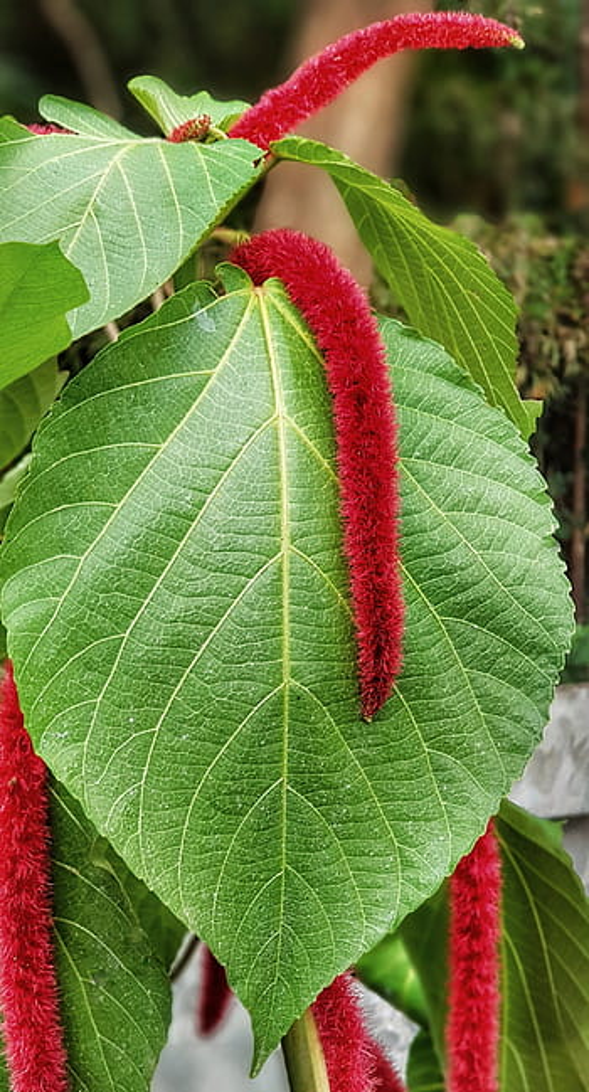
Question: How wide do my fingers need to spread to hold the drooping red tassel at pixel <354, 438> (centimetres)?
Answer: 1.6 centimeters

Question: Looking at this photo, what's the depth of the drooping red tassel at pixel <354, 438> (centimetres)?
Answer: Roughly 52.3 centimeters.

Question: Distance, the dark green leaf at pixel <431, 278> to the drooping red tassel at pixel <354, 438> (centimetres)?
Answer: Close to 11.4 centimeters.

